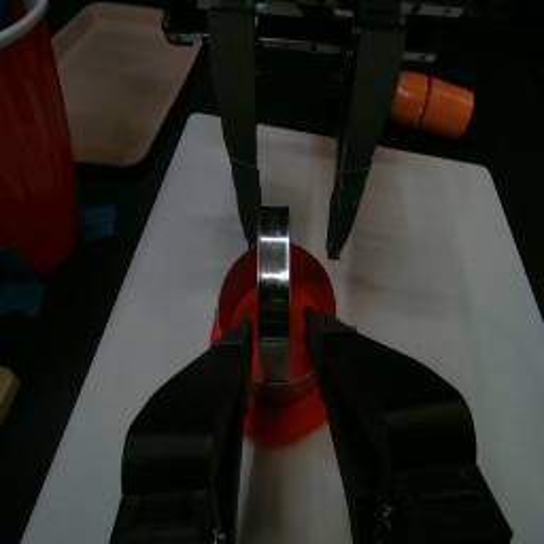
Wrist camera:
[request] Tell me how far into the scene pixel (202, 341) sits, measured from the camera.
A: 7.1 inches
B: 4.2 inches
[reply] A: 7.1 inches
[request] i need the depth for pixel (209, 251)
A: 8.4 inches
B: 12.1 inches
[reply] A: 8.4 inches
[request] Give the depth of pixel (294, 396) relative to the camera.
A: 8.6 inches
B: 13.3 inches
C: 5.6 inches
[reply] C: 5.6 inches
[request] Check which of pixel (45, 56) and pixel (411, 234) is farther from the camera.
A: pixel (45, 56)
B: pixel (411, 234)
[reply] B: pixel (411, 234)
